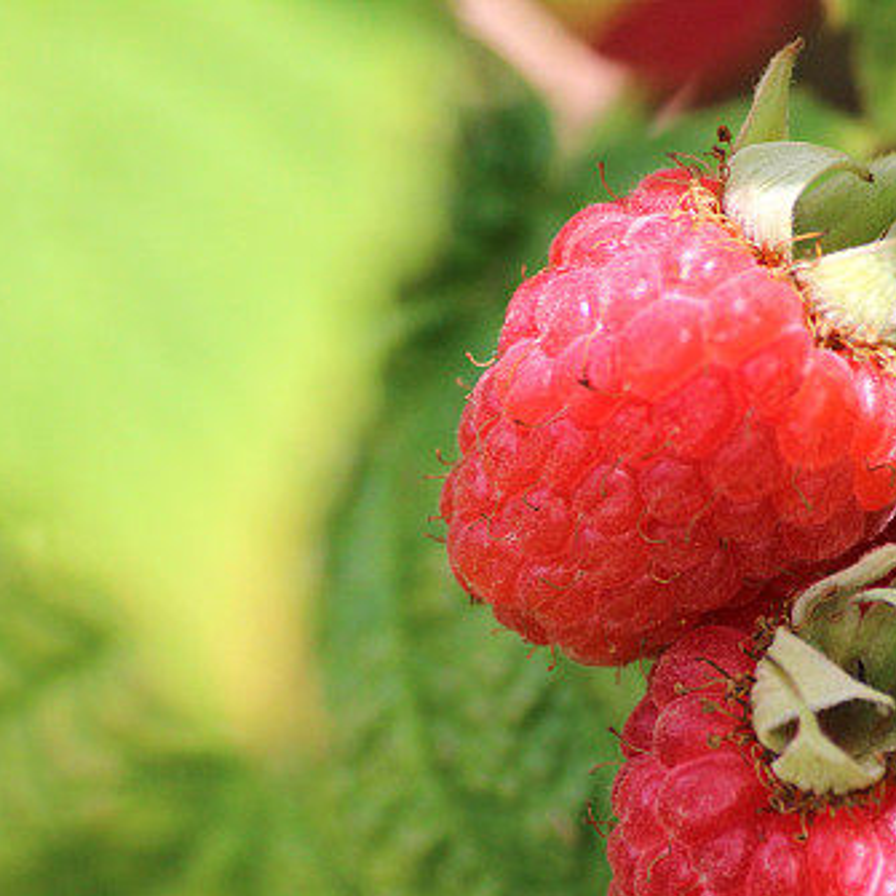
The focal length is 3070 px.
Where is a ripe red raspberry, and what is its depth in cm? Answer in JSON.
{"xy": [669, 431], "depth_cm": 12.6}
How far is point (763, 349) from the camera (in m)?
0.12
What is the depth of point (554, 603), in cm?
12.8
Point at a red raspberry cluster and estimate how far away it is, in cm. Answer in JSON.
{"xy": [718, 514], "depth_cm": 12.6}
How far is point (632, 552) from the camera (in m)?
0.13
